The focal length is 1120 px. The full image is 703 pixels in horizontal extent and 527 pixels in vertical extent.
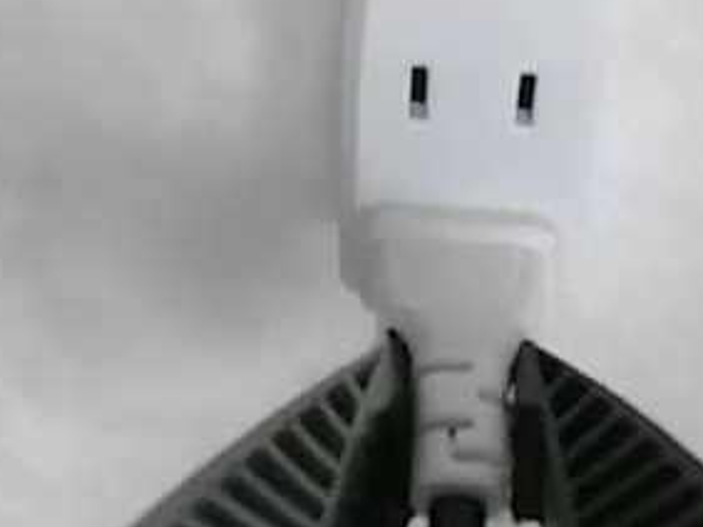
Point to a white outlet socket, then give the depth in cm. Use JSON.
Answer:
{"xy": [470, 93], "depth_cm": 12.1}

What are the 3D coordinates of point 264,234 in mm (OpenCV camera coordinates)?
(-12, -4, 154)

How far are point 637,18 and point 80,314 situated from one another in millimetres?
88

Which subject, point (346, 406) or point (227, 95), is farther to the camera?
point (227, 95)

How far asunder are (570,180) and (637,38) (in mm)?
21

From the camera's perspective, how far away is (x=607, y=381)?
0.17m

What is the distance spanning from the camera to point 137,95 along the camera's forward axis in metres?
0.14

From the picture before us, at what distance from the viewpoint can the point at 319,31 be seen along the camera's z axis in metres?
0.13

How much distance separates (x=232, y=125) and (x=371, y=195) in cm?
2.6

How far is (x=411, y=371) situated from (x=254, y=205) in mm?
37

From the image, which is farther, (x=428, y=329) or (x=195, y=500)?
(x=428, y=329)

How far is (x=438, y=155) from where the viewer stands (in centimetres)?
12.3

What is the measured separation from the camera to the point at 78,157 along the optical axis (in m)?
0.15

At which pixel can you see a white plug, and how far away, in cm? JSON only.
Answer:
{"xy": [443, 287], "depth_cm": 12.5}

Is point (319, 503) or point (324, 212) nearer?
point (319, 503)

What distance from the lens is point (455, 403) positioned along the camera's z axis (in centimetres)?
12.1

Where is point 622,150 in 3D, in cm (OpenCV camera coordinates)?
(3.5, -1.4, 14.1)

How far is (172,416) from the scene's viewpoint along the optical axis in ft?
0.58

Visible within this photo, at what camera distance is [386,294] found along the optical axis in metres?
0.13
